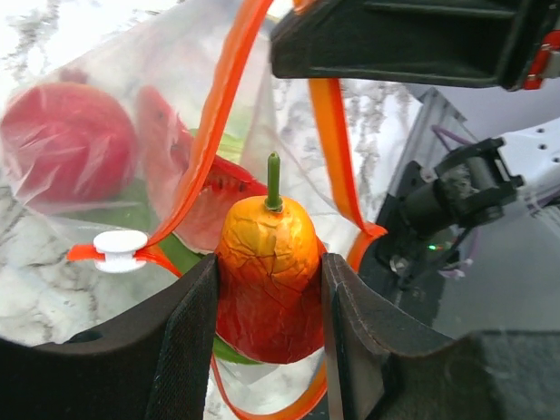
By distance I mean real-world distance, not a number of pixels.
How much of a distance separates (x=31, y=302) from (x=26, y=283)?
14 millimetres

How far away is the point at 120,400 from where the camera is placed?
0.186 feet

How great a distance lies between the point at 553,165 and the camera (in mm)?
387

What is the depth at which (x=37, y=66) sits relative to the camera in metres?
0.35

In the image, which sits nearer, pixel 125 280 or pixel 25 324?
pixel 25 324

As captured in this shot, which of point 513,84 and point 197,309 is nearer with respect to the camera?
point 197,309

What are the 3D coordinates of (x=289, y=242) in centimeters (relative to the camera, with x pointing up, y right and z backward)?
(-1.0, 0.3, -12.5)

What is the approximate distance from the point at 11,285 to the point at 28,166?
0.10m

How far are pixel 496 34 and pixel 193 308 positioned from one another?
0.13 m

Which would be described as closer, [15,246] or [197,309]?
[197,309]

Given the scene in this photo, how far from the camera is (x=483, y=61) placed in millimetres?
139

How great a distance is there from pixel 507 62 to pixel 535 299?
621 mm

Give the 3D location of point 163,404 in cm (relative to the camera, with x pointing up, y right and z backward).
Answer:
(-3.7, -2.2, -7.5)

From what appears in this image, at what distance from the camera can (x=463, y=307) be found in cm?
51.5

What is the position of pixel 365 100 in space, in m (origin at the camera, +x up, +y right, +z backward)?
(0.168, 0.131, -0.599)

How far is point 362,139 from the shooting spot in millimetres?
557

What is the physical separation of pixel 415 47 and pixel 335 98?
0.03 meters

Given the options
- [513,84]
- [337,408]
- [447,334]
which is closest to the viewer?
[337,408]

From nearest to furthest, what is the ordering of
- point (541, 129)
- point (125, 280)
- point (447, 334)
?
point (125, 280)
point (541, 129)
point (447, 334)

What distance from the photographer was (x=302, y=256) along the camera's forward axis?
0.13 metres

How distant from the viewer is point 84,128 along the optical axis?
8.87 inches

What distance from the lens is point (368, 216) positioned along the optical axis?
49.6 centimetres

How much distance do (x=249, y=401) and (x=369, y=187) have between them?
30.8cm
